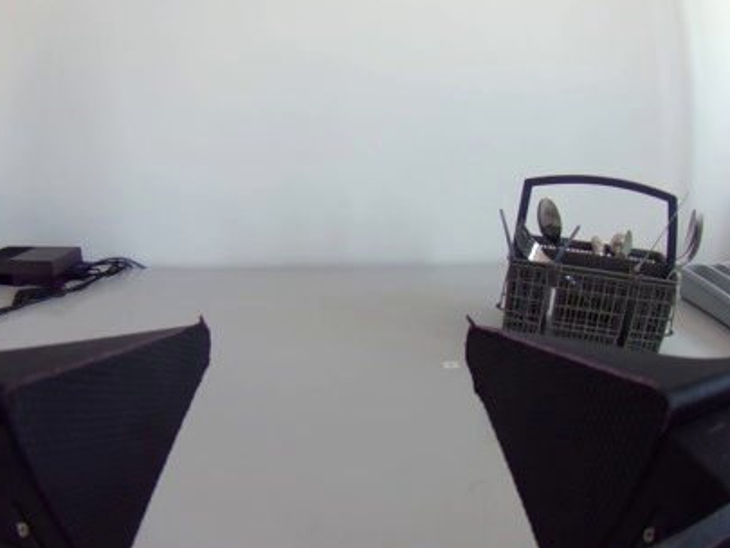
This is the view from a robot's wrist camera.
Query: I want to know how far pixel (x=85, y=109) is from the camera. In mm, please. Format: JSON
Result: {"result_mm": 661}
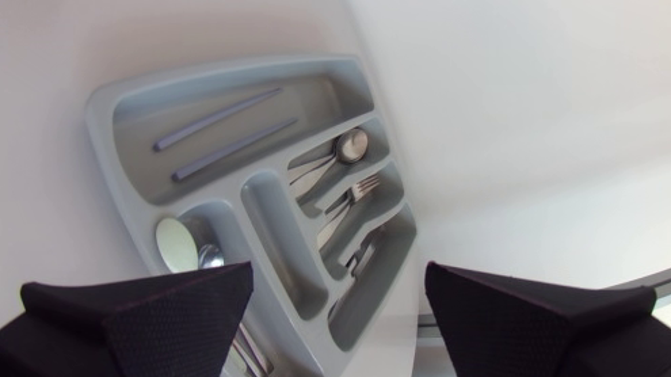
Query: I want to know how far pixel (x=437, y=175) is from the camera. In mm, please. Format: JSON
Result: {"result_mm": 677}
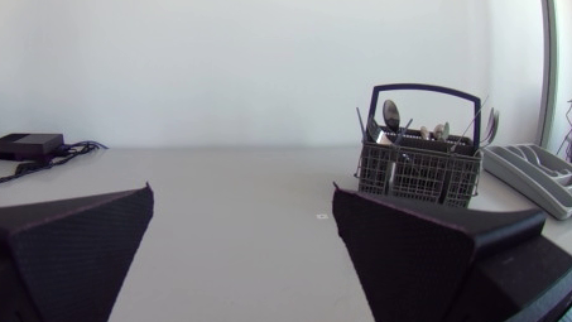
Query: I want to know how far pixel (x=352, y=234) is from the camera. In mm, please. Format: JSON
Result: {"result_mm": 100}
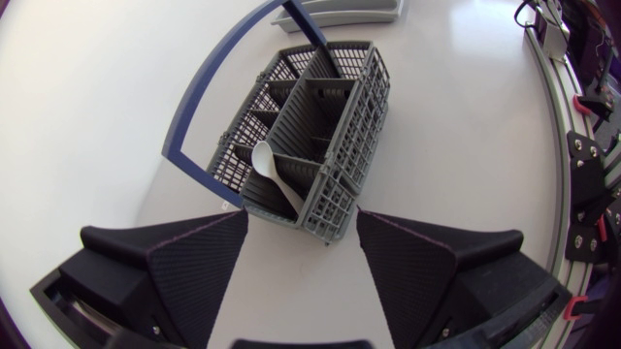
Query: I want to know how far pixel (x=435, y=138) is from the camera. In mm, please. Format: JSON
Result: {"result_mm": 254}
